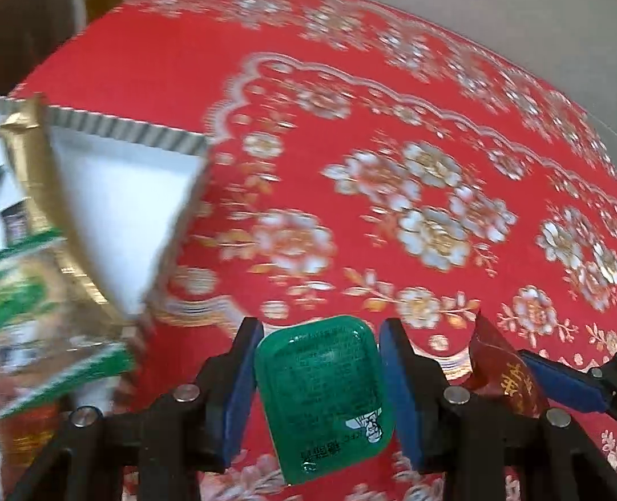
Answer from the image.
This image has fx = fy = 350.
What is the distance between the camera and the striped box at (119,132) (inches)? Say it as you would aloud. seven inches
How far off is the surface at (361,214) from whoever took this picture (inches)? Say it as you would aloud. nine inches
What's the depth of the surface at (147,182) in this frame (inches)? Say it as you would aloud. eight inches
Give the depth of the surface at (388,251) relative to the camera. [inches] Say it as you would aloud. nine inches
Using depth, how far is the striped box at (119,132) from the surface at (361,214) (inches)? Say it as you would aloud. seven inches
